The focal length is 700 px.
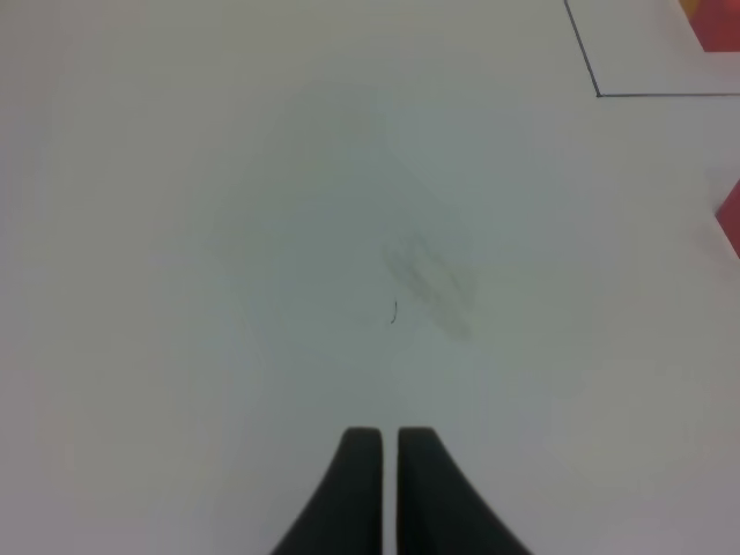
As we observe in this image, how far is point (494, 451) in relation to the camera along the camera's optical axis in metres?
0.355

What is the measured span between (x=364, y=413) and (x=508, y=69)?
28.7 cm

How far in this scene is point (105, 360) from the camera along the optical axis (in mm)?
380

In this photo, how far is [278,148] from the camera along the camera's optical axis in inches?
18.47

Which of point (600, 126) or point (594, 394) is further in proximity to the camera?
point (600, 126)

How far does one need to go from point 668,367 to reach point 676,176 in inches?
5.60

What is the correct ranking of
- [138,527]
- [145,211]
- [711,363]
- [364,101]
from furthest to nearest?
1. [364,101]
2. [145,211]
3. [711,363]
4. [138,527]

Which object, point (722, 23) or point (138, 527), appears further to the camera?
point (722, 23)

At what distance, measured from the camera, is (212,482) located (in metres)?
0.344

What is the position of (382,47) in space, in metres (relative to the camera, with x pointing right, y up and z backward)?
(0.010, 0.169, -0.528)

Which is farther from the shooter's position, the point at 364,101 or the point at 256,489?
the point at 364,101

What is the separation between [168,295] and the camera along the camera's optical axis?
15.88 inches

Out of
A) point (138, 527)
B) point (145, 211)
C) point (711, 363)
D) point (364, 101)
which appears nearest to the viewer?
point (138, 527)

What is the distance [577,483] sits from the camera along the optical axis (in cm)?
34.7

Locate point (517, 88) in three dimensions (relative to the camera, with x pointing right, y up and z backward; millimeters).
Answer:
(106, 132, -505)

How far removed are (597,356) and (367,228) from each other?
0.502 ft

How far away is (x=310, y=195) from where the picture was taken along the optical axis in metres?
0.447

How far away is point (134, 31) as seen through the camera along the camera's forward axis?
0.533 meters

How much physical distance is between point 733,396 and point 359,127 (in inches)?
10.99

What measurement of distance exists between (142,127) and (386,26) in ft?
0.656

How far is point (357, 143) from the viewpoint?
47.2 cm

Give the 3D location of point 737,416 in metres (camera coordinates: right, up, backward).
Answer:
(0.191, -0.074, -0.368)

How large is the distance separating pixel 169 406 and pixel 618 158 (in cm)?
32.1
